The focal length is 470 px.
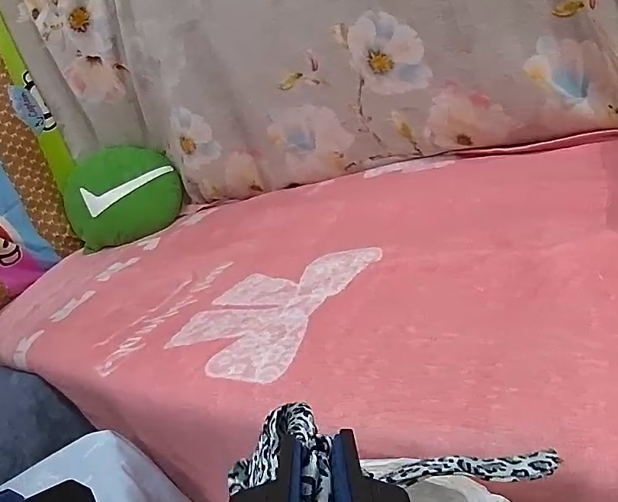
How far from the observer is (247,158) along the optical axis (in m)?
1.188

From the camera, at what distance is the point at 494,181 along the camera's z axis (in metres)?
0.709

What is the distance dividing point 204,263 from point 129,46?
69.3cm

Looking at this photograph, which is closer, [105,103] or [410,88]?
[410,88]

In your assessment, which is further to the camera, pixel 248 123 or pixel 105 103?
pixel 105 103

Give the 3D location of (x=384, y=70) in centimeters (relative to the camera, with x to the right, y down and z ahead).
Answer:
(14.3, -35.6, 86.9)

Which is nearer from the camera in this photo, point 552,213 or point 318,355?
point 318,355

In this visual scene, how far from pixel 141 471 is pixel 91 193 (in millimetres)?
974

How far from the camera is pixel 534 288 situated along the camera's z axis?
430 mm

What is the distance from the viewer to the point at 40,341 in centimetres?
80.3

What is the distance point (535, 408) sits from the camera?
0.987ft

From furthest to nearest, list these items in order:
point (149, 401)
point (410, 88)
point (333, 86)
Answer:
point (333, 86) → point (410, 88) → point (149, 401)

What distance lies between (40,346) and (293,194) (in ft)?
2.032

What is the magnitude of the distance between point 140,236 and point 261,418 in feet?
3.240

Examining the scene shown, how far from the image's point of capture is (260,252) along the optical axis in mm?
785

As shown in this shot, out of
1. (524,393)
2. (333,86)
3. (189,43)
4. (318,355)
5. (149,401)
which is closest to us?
(524,393)

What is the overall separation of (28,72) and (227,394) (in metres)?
1.235

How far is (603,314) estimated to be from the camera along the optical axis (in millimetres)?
355

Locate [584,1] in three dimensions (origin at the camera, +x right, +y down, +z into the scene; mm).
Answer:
(443, -437, 609)

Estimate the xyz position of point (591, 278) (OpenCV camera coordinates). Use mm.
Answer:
(277, 17, 406)

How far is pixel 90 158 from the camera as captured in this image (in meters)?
1.307

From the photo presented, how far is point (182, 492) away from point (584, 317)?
538mm

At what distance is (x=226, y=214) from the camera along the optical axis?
43.72 inches
